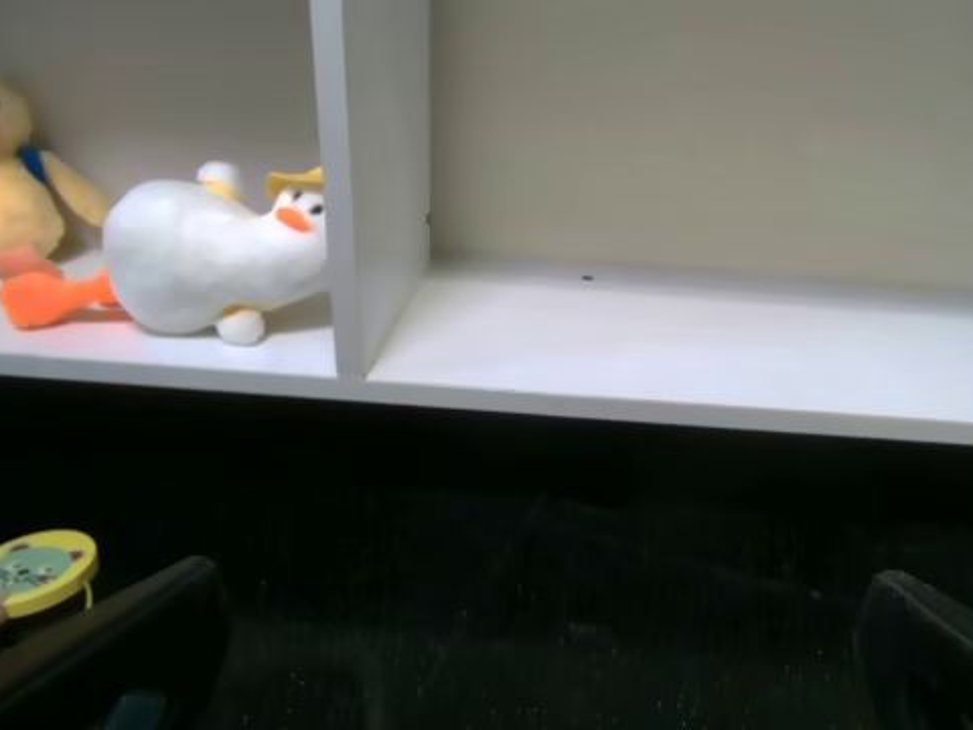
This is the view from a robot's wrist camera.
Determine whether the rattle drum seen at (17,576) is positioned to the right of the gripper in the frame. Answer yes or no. no
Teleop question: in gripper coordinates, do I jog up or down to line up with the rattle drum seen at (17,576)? down
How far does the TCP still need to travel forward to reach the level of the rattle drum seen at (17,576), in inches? approximately 5.2 inches
